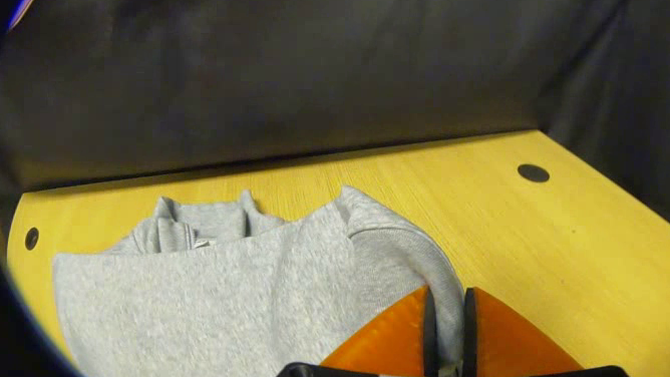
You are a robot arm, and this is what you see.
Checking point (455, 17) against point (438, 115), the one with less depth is point (455, 17).
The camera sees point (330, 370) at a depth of 7.9 centimeters.
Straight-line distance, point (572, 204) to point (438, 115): 24.7 centimeters.
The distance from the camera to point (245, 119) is 38.9 centimeters.
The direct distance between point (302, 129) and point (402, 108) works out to 13.9 centimeters.
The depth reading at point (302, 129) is 40.5 centimeters.
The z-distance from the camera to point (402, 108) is 41.6 centimeters.
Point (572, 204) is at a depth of 35.8 centimeters.
